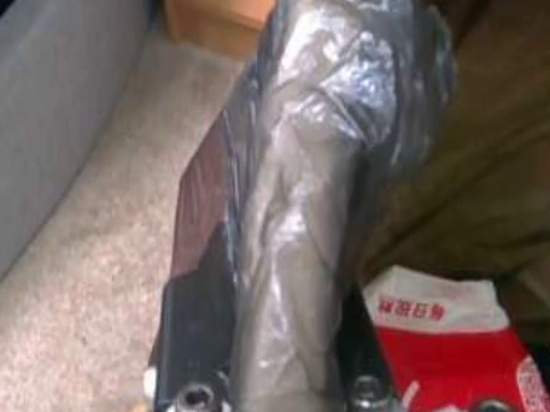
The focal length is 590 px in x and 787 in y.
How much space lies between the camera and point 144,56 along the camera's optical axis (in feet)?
3.010

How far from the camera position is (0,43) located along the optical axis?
61.3cm

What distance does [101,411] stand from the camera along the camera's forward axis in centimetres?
60.4

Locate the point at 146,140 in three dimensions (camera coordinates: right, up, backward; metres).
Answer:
(-0.181, 0.069, -0.822)

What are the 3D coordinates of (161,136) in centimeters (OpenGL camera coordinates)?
(-16.1, 7.2, -82.5)

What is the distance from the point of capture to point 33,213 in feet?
2.323

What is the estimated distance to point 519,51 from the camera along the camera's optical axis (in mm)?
223

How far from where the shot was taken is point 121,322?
0.664 meters

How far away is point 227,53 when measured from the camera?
90.8 centimetres

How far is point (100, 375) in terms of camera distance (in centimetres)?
62.9

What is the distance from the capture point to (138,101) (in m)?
0.863

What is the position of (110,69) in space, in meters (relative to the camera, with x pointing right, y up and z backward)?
(-0.227, 0.141, -0.802)
